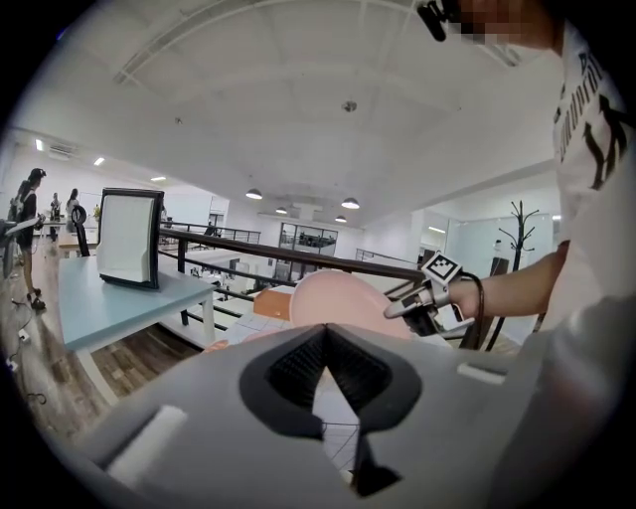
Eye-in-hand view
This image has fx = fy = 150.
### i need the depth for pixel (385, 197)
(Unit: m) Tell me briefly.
I'd estimate 4.22m.

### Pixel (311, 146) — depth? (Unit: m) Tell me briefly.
Around 3.42m.

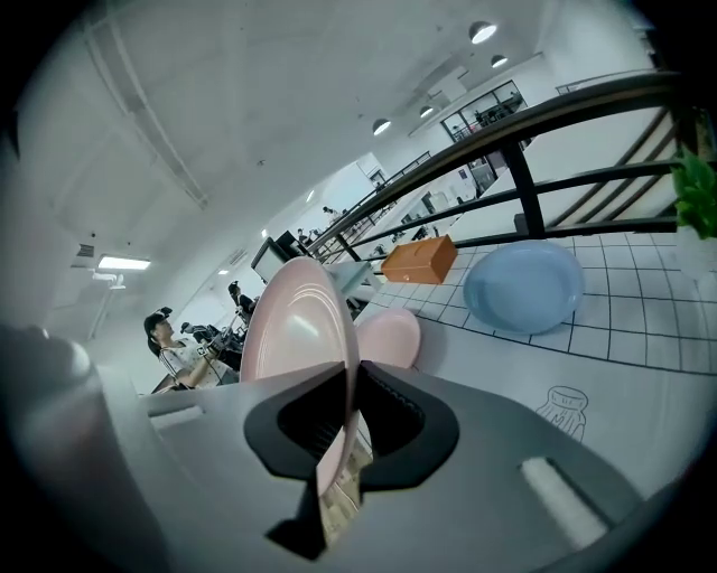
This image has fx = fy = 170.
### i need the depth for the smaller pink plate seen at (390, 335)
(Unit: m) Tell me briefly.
I'd estimate 0.44m.

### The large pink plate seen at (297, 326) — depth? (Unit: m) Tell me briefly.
Around 0.19m.

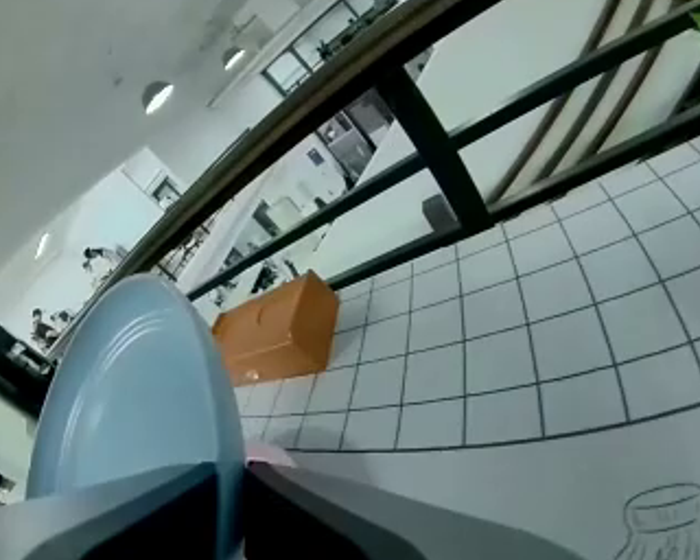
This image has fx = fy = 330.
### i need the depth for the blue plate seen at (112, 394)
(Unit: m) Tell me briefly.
I'd estimate 0.16m.

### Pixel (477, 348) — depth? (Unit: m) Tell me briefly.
Around 0.35m.

